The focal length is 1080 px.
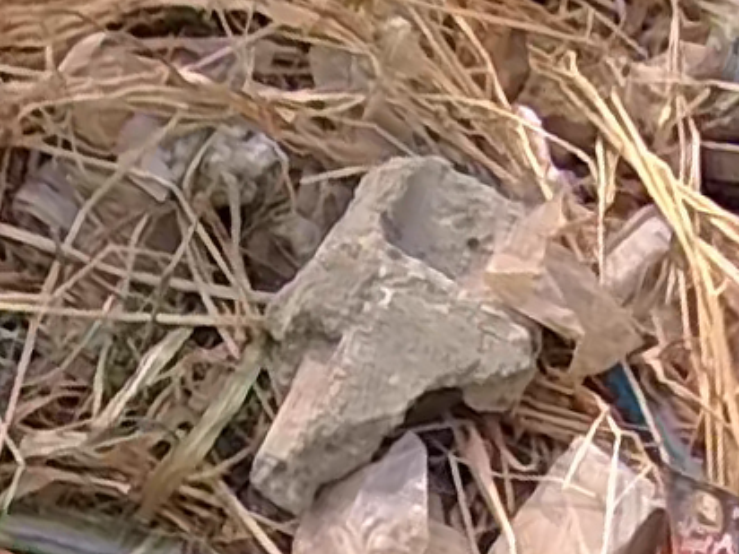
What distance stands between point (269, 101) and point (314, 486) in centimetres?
29.8

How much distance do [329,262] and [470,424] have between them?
161 mm

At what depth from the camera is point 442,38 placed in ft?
3.21

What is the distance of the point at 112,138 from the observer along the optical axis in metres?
0.81

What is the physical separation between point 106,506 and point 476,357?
29.3 cm

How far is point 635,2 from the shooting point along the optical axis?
1.20 meters

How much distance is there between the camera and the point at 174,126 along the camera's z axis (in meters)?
0.80

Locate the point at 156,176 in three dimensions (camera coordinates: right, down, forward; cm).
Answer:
(-16.0, -7.6, 81.6)

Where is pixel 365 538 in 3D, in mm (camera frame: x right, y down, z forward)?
(-3, 173, 711)

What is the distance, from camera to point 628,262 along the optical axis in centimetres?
86.5

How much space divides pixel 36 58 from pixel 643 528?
55.3 cm

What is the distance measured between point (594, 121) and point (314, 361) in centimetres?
35.9

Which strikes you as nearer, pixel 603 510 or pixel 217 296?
pixel 603 510

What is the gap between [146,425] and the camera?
75.4 cm

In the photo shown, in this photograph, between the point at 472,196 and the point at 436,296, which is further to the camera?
the point at 472,196

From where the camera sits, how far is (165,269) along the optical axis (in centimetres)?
80.9

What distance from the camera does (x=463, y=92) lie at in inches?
37.09

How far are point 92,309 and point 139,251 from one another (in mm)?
53

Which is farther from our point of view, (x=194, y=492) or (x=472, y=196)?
(x=472, y=196)

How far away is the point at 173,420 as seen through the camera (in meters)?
0.77

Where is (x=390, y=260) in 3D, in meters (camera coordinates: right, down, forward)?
(0.014, -0.011, 0.756)
